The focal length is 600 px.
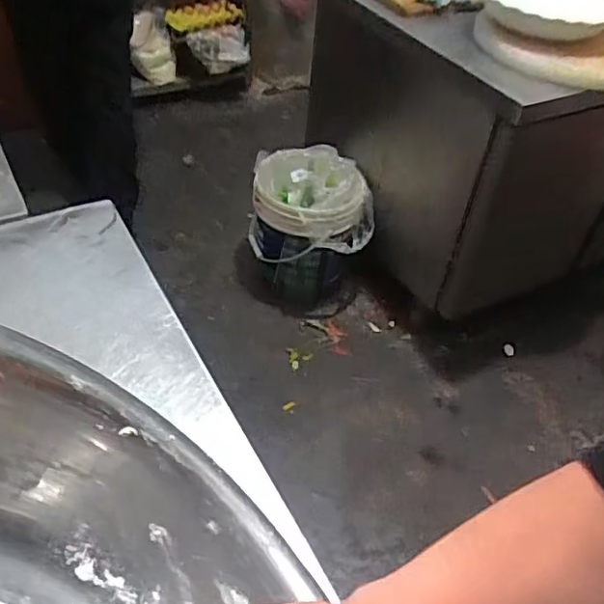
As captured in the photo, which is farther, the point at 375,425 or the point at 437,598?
the point at 375,425

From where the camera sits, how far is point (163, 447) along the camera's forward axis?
1.412 feet

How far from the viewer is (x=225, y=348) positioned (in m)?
1.591

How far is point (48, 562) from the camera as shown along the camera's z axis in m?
0.405

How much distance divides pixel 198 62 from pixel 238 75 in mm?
177

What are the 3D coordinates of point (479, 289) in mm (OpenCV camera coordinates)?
(480, -33, 1612)

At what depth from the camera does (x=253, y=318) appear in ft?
5.498

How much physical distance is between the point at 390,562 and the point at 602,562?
1084mm

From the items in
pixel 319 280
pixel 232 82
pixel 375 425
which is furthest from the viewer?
pixel 232 82

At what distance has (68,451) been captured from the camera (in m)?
0.409

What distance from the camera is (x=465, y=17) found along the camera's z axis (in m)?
1.326

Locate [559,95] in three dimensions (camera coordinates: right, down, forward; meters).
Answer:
(0.502, -0.404, 1.162)

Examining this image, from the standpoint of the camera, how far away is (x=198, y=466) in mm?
440

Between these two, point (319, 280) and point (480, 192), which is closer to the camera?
point (480, 192)

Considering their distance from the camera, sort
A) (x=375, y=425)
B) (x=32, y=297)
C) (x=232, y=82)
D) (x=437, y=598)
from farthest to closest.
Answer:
(x=232, y=82), (x=375, y=425), (x=32, y=297), (x=437, y=598)

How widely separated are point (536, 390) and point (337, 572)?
0.778m

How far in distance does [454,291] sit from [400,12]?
69.4 cm

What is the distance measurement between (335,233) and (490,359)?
615 millimetres

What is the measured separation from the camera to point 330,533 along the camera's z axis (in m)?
1.297

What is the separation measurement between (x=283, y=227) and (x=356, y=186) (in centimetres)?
23.0

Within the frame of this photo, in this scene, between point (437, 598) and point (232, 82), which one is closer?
point (437, 598)

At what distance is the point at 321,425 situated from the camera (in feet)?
4.951

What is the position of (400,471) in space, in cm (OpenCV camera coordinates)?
(23.8, 40.8, 143.5)
